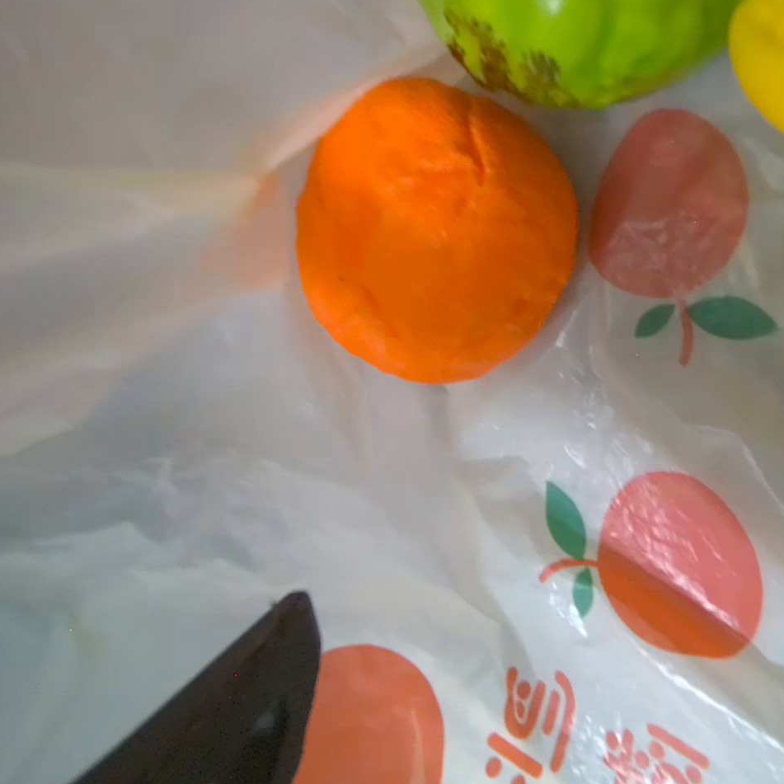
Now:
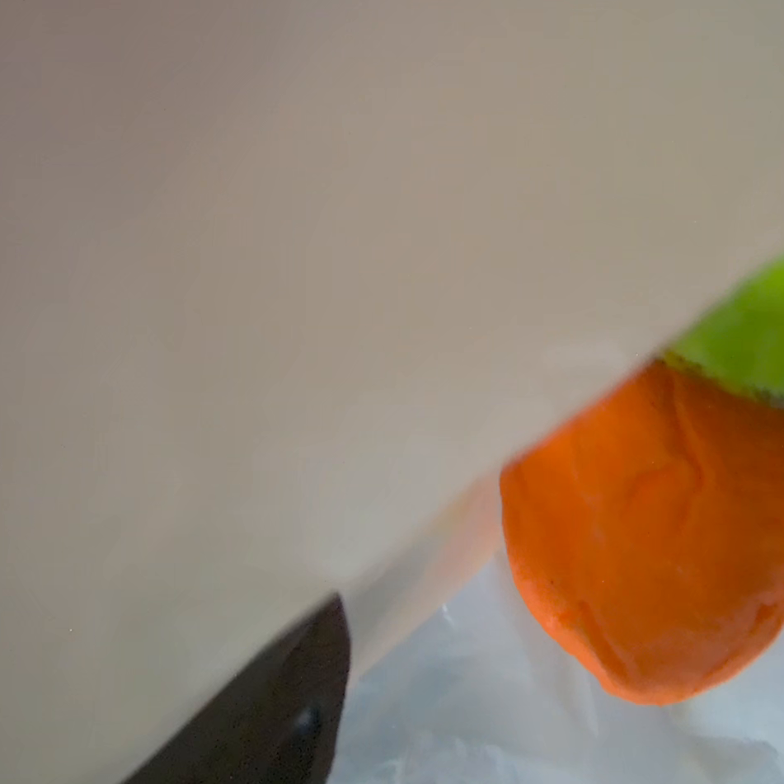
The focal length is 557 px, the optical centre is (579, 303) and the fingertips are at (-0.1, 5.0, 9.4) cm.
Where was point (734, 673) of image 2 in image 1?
[492, 364]
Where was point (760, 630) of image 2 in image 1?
[517, 321]
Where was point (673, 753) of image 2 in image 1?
[438, 474]
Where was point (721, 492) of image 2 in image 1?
[498, 187]
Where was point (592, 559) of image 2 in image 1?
[379, 244]
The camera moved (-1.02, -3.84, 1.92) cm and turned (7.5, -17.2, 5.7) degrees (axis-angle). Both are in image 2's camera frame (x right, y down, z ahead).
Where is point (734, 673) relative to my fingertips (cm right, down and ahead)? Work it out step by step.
In image 1: (492, 364)
Lens distortion: small
With the camera's turn undone = (492, 364) rotated by (-7.5, 17.2, -5.7) degrees = (671, 440)
Parallax in y = 440 − 673 = -233 px
Pixels from centre = 440 − 303 = 137 px
Depth = (focal length × move down − pixels from centre × move ahead) / parallax = (557 × (-3.84) − 137 × 1.92) / (-233) = (-2138.88 − 263.04) / (-233) = -2401.92 / (-233) = 10.3 cm
Right of the camera ≈ 2.9 cm
Down from the camera ≈ 6.4 cm
Offset = (right, down, depth) − fingertips = (2.9, 6.4, 10.3) − (-0.1, 5.0, 9.4) = (3.0, 1.4, 0.9) cm
Between the fingers? maybe
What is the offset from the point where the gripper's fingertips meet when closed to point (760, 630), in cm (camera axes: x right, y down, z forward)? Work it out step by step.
In image 1: (517, 321)
Lens distortion: small
With the camera's turn undone = (517, 321) rotated by (-7.5, 17.2, -5.7) degrees = (692, 394)
Parallax in y = 394 − 630 = -236 px
Pixels from centre = 394 − 303 = 91 px
Depth = (focal length × move down − pixels from centre × move ahead) / parallax = (557 × (-3.84) − 91 × 1.92) / (-236) = (-2138.88 − 174.72) / (-236) = -2313.6 / (-236) = 9.8 cm
Right of the camera ≈ 3.2 cm
Down from the camera ≈ 5.4 cm
Offset = (right, down, depth) − fingertips = (3.2, 5.4, 9.8) − (-0.1, 5.0, 9.4) = (3.3, 0.4, 0.4) cm
Between the fingers? maybe
